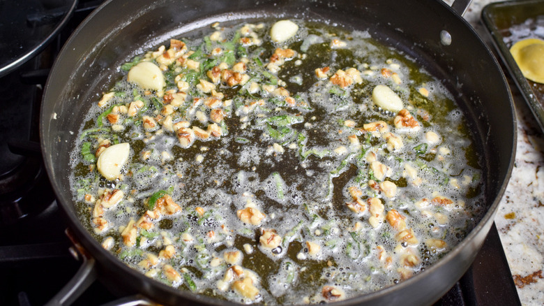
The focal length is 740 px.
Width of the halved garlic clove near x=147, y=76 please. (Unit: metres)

0.017 m

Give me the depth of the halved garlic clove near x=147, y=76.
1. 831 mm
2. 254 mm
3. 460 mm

3

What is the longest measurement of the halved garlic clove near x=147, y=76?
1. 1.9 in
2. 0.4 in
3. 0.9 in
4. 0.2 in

3

